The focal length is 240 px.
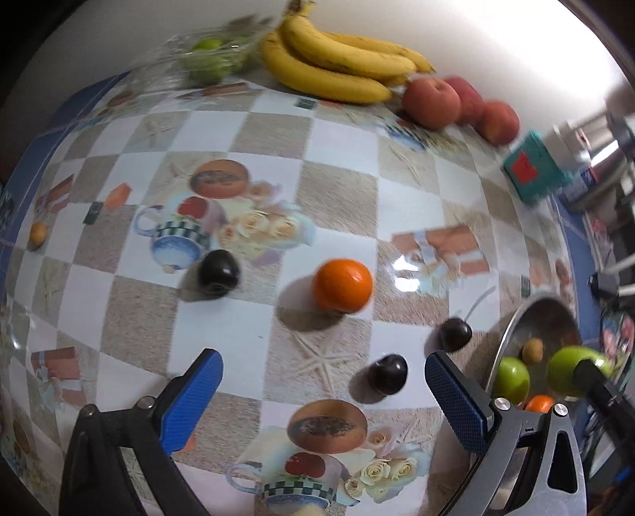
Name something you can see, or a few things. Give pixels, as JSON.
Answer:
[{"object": "small yellow fruit", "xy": [39, 233]}, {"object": "bowl", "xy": [512, 337]}]

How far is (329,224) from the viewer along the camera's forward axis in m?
0.178

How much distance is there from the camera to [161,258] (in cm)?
15.1

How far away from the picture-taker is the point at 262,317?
0.502ft

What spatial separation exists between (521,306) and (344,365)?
0.519 feet

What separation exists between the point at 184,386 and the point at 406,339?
0.471ft

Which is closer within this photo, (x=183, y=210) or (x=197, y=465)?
(x=197, y=465)

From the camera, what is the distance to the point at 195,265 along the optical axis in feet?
0.506

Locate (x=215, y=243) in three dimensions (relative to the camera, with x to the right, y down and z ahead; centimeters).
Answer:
(-7.6, -2.5, 16.1)

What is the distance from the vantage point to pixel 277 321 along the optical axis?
6.05 inches

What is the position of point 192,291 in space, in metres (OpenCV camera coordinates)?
(-0.088, 0.008, 0.149)

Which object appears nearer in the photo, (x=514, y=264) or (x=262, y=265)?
(x=262, y=265)

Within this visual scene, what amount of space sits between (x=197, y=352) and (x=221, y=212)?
10.2 cm

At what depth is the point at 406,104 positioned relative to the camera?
0.223m

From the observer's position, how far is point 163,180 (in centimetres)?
16.7

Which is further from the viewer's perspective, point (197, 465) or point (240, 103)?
point (240, 103)

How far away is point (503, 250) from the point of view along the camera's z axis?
205 mm

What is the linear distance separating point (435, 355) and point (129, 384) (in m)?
0.195
